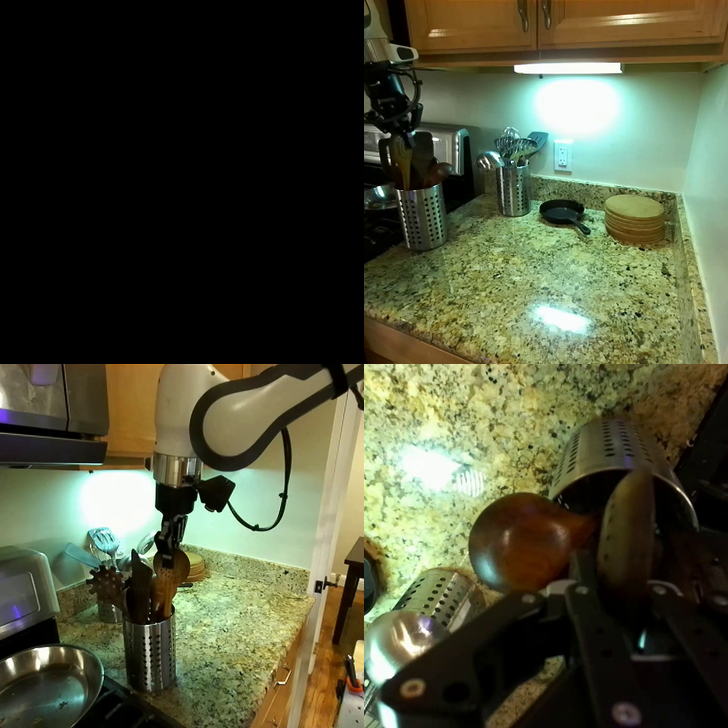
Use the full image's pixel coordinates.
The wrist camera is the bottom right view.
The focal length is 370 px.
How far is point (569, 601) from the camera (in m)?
0.123
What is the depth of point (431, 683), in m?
0.077
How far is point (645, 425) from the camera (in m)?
0.412
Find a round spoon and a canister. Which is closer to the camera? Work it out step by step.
Round spoon: pixel (523, 541), depth ~ 24.3 cm
Canister: pixel (613, 447), depth ~ 30.5 cm
Compare the depths: 24.3 < 30.5
Closer to the camera: round spoon
